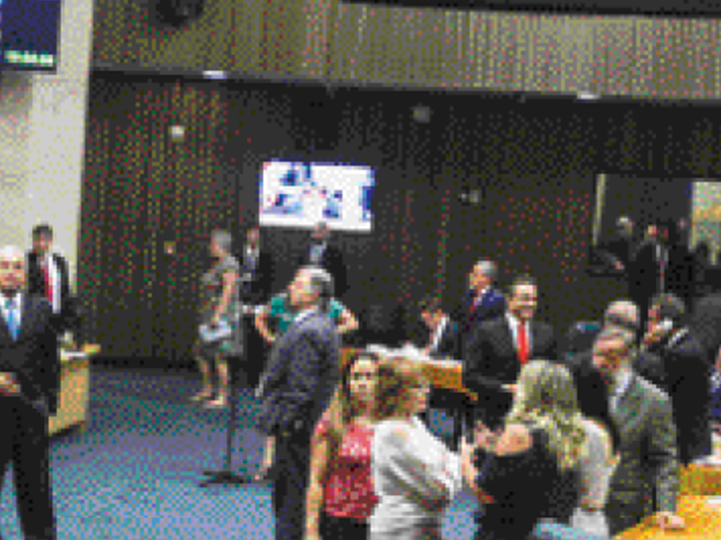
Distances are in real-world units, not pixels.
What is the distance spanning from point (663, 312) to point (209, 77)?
8179 millimetres

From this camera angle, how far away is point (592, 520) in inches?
294

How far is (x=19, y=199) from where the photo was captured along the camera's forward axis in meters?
16.2

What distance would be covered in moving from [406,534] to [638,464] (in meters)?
1.66

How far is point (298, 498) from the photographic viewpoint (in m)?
9.45

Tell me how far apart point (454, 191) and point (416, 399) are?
39.7ft

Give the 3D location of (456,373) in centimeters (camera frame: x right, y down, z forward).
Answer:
(71, 77, 1382)

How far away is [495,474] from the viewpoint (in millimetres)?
6601

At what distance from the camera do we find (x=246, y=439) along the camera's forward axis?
14.1m

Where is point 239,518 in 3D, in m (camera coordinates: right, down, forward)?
(-0.72, 1.50, 10.99)

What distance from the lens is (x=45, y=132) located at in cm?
1633

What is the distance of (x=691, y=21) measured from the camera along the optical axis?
1719cm

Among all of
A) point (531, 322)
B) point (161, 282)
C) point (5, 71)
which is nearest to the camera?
point (531, 322)

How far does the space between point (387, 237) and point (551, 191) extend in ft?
5.57

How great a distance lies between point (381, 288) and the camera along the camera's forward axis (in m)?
18.8

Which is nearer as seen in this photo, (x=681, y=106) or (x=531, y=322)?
(x=531, y=322)

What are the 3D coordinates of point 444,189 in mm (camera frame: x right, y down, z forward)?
(843, -822, 18904)

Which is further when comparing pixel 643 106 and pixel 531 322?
pixel 643 106

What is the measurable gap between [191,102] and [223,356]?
4.30 metres

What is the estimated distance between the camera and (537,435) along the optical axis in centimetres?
660

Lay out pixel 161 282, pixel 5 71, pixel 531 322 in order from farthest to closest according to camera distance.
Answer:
pixel 161 282 → pixel 5 71 → pixel 531 322

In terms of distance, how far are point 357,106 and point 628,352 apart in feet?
36.5

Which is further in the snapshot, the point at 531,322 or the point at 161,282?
the point at 161,282
